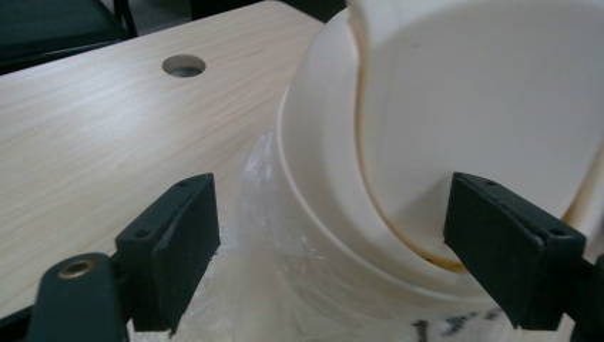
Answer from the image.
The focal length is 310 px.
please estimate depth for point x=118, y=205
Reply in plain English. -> About 24.3 centimeters.
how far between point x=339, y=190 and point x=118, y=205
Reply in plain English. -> 21.0 centimeters
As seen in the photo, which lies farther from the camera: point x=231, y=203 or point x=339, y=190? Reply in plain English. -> Point x=231, y=203 is more distant.
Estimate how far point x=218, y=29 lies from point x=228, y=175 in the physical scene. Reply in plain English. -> roughly 28.0 centimeters
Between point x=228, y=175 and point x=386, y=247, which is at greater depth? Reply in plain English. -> Point x=228, y=175 lies farther out.
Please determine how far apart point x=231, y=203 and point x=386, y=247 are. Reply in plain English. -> I'd say 17.8 centimeters.
